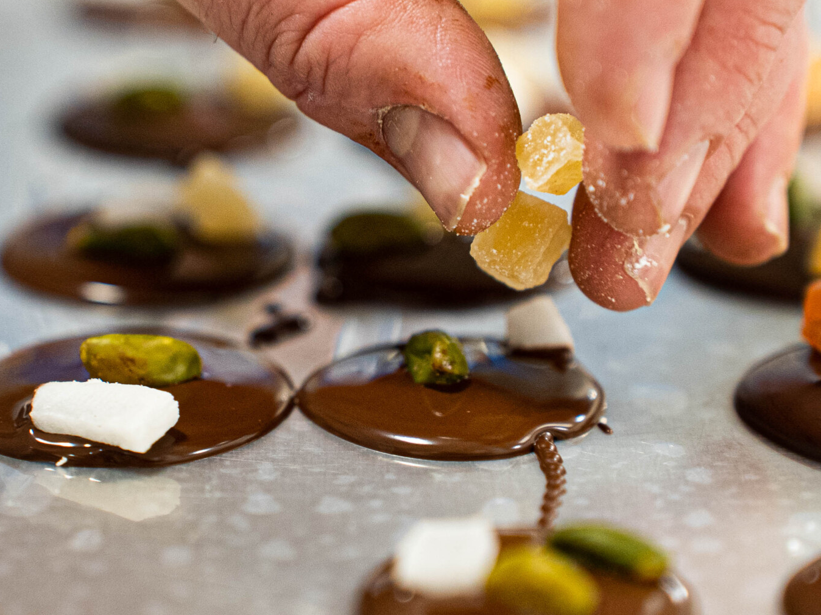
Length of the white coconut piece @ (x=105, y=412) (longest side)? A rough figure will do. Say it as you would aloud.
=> Two centimetres.
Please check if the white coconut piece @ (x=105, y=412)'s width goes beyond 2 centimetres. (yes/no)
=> No.
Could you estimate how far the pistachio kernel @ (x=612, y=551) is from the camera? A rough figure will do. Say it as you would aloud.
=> Twenty-four centimetres.
